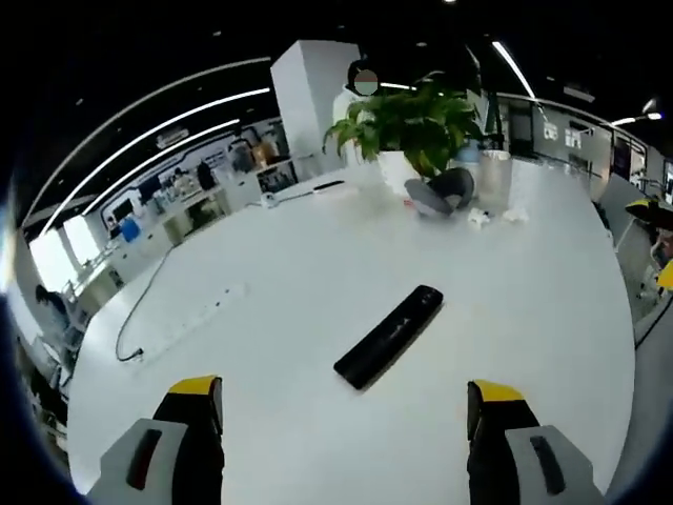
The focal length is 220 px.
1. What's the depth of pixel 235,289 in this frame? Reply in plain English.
Approximately 365 millimeters.
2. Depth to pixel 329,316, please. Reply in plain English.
That's 275 millimeters.
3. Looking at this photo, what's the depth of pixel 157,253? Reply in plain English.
That's 1657 millimeters.
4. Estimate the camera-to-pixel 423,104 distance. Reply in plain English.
Roughly 360 millimeters.
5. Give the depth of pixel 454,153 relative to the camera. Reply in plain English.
The depth is 427 millimeters.
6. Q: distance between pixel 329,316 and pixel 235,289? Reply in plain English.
Just about 204 millimeters.
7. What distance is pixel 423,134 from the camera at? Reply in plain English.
It's about 388 millimeters away.
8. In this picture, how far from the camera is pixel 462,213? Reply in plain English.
The camera is 433 millimeters from pixel 462,213.
